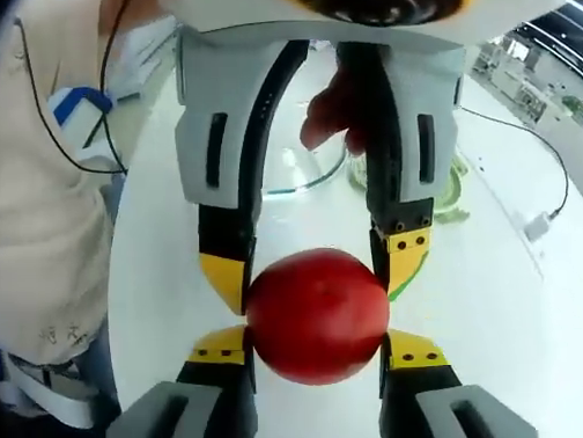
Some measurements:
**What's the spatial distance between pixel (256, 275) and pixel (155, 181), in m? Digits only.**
0.192

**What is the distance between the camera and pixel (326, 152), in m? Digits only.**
0.337

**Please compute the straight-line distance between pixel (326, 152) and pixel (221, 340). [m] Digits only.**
0.294

